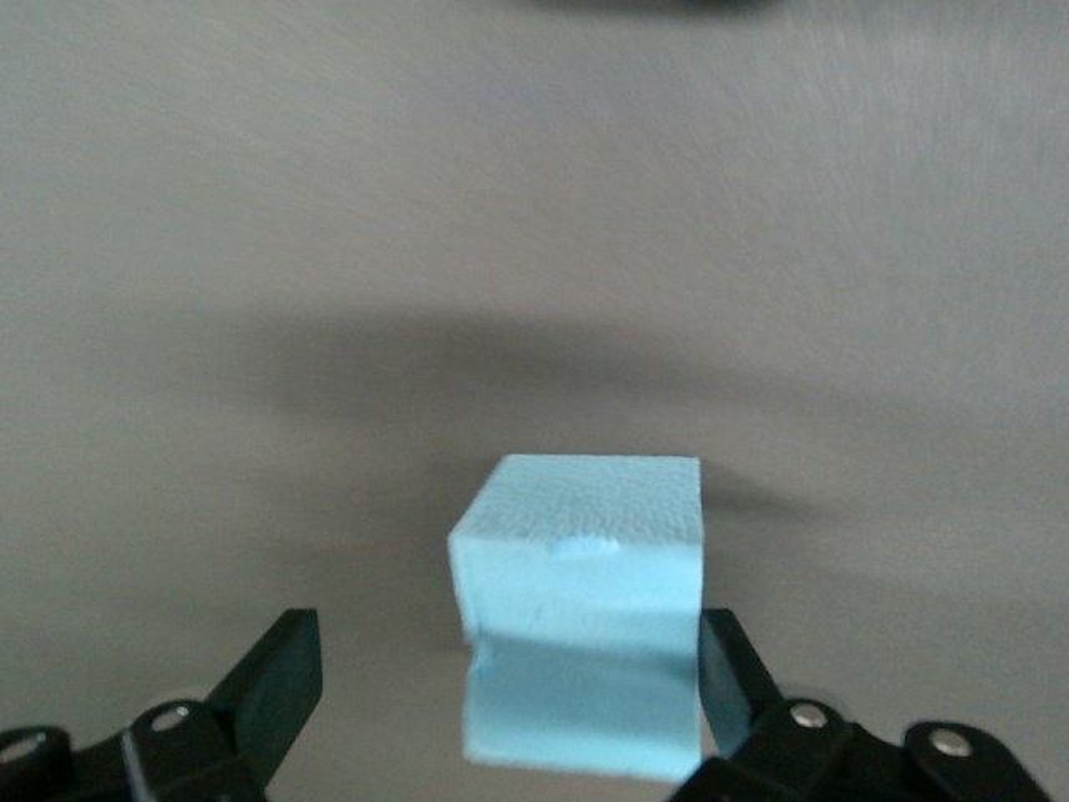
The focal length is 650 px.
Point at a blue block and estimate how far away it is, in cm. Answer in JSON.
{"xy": [573, 550], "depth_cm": 13.9}
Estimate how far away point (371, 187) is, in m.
0.19
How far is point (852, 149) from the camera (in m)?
0.17
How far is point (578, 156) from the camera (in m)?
0.18
